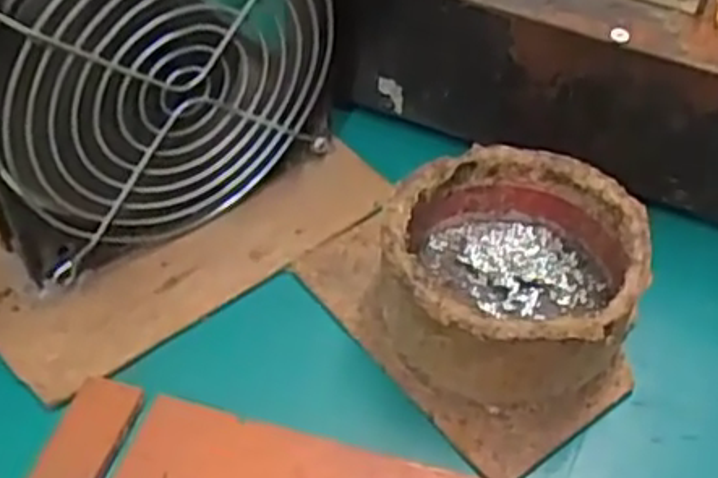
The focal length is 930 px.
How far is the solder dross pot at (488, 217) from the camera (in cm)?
30.4
